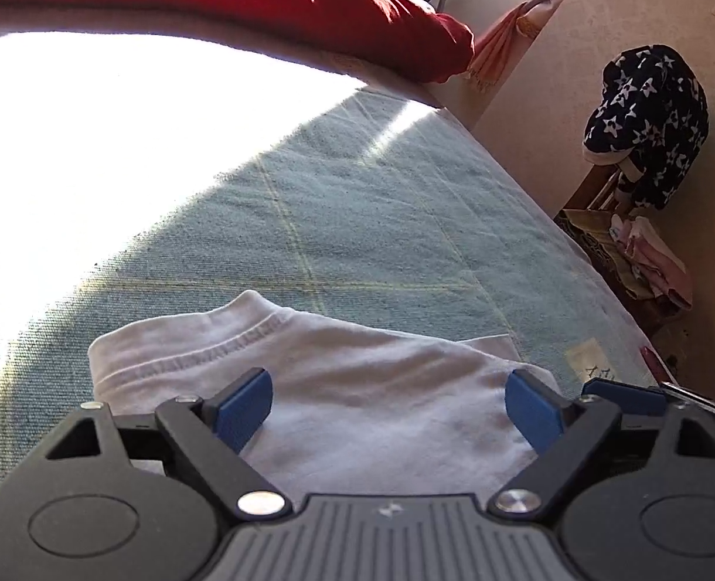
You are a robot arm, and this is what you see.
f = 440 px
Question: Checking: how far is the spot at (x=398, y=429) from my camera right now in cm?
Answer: roughly 18.5cm

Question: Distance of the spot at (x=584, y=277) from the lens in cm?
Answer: roughly 49.0cm

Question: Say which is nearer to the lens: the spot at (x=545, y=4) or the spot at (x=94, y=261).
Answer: the spot at (x=94, y=261)

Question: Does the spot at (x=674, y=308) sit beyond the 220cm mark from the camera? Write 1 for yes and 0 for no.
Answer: 0

